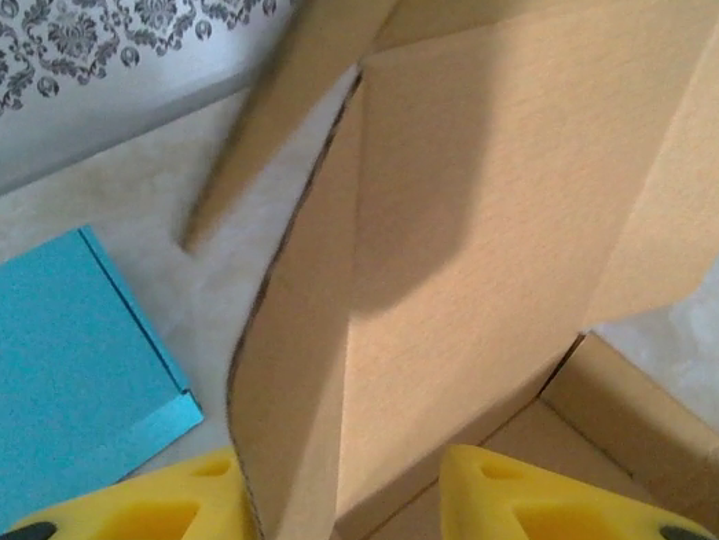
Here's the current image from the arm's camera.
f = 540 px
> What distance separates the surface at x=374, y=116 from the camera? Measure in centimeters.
around 8.3 centimeters
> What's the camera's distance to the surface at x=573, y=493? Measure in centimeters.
around 7.2 centimeters
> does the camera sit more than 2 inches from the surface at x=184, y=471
yes
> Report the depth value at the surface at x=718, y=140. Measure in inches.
around 6.8 inches
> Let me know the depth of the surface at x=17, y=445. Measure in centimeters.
around 23.0 centimeters
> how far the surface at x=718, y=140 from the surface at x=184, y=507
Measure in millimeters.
around 187 millimeters
